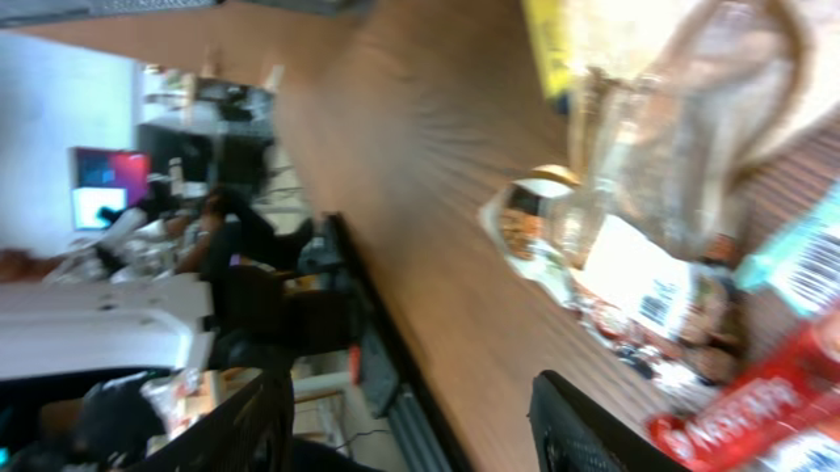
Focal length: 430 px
From the fingertips, the distance to the teal packet @ [794, 264] comes to 5.8 in.
